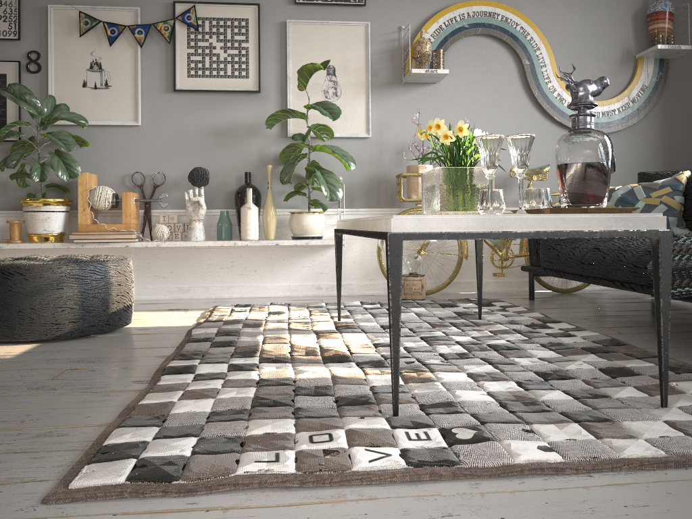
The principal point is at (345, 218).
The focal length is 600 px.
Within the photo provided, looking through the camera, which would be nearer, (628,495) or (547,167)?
(628,495)

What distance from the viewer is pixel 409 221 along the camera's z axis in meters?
1.45

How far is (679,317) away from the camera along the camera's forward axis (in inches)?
119

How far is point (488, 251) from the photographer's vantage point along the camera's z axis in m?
4.26

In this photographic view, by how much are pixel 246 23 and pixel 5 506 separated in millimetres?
3542

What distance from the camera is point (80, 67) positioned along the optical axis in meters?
3.95

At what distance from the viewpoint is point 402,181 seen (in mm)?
3948

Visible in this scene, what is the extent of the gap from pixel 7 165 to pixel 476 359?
2.94 metres

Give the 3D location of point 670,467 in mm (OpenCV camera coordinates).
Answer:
(638, 490, 1174)

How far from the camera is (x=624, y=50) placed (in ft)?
14.4

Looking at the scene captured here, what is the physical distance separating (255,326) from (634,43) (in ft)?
11.5

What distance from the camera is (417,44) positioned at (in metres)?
4.07

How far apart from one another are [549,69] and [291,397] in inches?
137

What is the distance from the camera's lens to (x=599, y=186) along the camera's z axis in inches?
63.1

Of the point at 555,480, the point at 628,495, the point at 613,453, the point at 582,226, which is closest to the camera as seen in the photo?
the point at 628,495

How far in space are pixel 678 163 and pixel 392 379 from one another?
388cm

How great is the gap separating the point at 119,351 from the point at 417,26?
300cm

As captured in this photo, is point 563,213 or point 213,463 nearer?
point 213,463

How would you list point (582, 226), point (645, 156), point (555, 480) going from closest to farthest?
point (555, 480), point (582, 226), point (645, 156)

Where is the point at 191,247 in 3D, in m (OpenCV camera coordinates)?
(-1.04, 0.20, 4.04)

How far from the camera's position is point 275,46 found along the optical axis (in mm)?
4118

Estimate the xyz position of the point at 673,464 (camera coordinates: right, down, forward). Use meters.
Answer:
(0.64, 0.48, 1.18)

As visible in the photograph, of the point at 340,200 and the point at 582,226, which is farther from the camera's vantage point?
the point at 340,200
